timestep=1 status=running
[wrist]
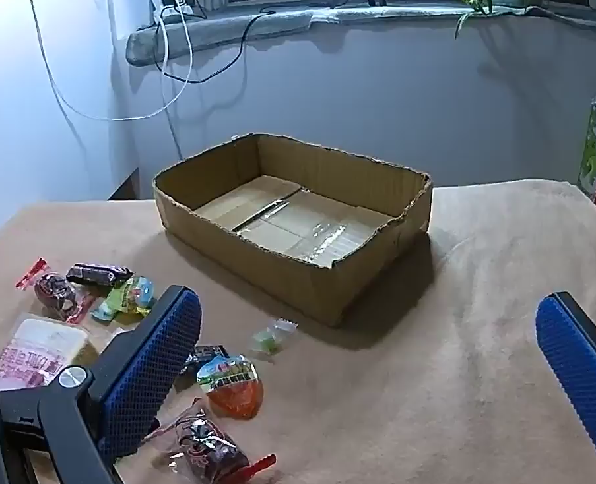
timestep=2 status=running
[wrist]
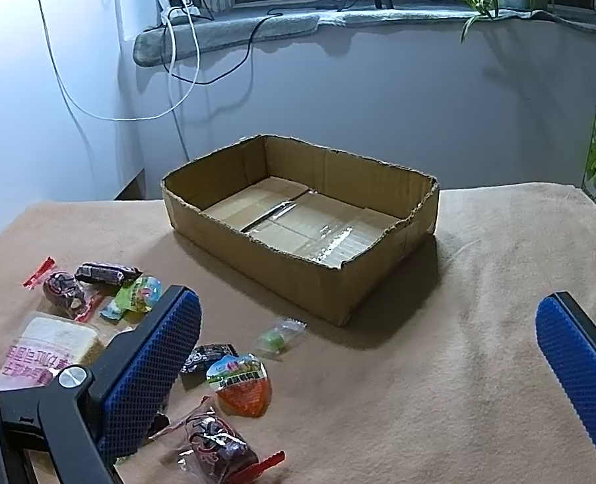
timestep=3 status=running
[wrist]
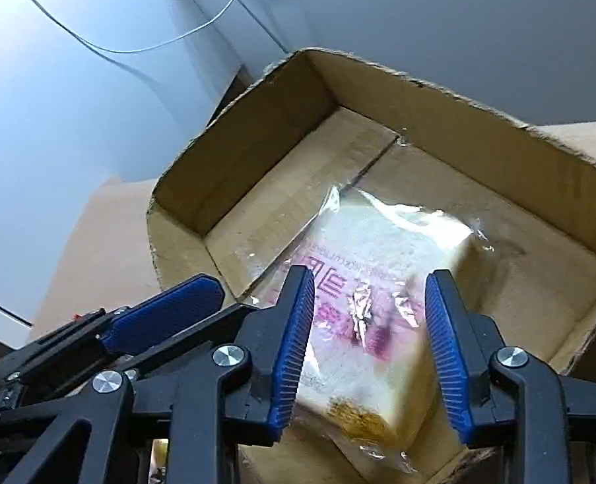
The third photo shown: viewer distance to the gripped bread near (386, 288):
0.17 metres
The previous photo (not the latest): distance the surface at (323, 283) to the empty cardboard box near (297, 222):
0.17 metres
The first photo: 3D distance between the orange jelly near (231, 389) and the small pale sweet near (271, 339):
0.06 metres
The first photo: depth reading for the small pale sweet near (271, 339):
0.30 metres
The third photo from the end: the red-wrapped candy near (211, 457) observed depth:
0.20 metres
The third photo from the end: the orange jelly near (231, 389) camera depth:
0.26 metres
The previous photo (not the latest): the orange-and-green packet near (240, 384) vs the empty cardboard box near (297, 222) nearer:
the orange-and-green packet
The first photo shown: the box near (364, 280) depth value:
0.32 metres
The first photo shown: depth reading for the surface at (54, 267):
0.42 metres
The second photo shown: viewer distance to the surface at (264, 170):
0.54 metres
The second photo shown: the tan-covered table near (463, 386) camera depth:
0.25 metres
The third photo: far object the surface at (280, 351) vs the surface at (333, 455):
the surface at (333, 455)
